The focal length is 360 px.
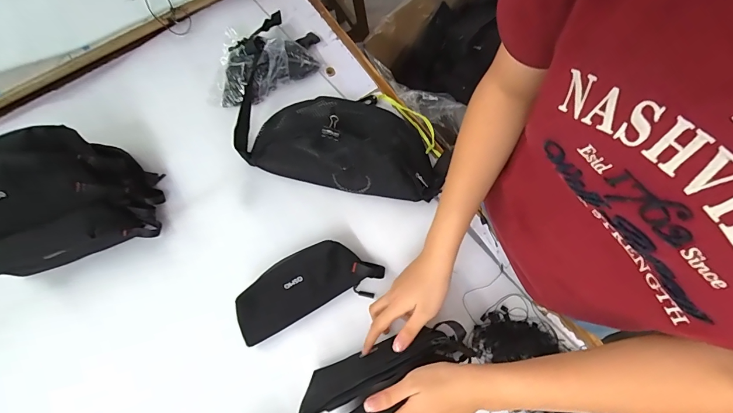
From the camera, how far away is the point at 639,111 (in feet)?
0.670

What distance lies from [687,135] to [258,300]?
466mm

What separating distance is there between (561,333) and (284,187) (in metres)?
0.463

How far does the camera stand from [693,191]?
0.195m

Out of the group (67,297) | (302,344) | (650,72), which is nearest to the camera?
(650,72)

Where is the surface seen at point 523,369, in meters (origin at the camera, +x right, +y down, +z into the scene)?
(0.160, 0.166, 0.362)

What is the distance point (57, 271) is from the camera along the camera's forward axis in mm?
566

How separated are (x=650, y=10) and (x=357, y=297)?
0.446m

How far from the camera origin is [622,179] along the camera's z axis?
22.4 centimetres

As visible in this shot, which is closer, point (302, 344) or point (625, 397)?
point (625, 397)

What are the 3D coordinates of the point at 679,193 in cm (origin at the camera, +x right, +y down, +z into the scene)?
(18.0, -0.7, 20.0)

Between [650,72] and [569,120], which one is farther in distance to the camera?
[569,120]

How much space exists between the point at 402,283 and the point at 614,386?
0.232m

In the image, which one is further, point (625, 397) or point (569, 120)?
point (625, 397)

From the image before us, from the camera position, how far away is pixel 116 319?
546mm

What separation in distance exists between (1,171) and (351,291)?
454 mm

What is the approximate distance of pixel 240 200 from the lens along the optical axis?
583 millimetres

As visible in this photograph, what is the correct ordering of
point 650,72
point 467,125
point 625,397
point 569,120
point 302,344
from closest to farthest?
1. point 650,72
2. point 569,120
3. point 625,397
4. point 467,125
5. point 302,344

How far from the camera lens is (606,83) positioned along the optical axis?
21.3 centimetres

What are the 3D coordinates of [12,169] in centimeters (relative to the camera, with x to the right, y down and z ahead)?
(-42.5, -4.4, 43.9)

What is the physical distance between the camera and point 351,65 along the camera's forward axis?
65.2cm

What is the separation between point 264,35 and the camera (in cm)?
62.7

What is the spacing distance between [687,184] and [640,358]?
0.193 m
